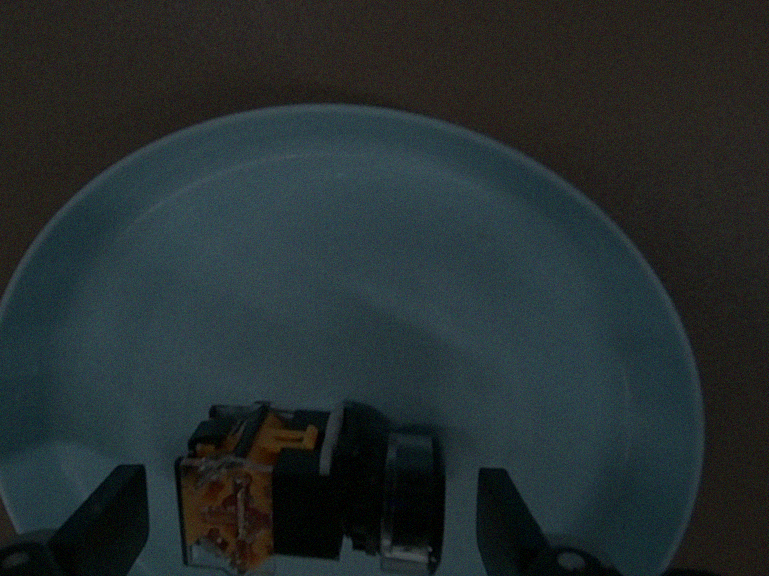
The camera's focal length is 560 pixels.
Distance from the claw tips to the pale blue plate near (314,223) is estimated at 8.1 cm.
